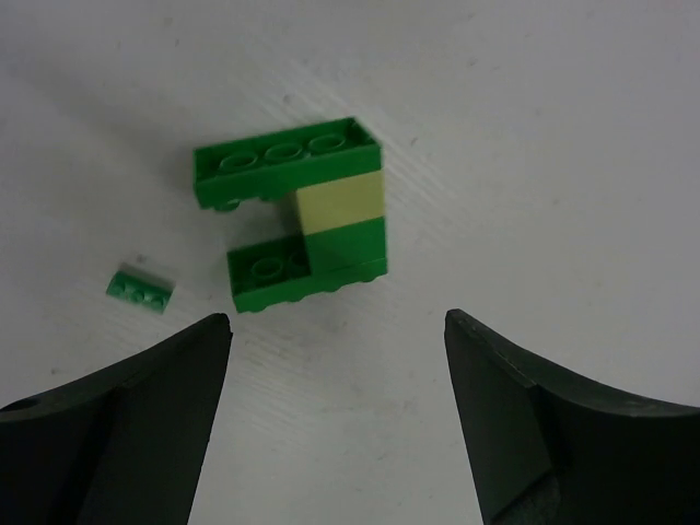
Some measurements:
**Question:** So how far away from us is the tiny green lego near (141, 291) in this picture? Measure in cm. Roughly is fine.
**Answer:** 18 cm from the camera.

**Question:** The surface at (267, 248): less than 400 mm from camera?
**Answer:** Yes.

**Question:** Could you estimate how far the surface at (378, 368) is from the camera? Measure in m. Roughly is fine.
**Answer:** Looks like 0.23 m.

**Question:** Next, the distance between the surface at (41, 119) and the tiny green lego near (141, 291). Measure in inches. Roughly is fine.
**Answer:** Best guess: 3 in.

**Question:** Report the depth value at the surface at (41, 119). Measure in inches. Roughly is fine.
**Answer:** 6 in from the camera.

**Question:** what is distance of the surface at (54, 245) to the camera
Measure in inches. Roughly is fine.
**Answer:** About 7 in.

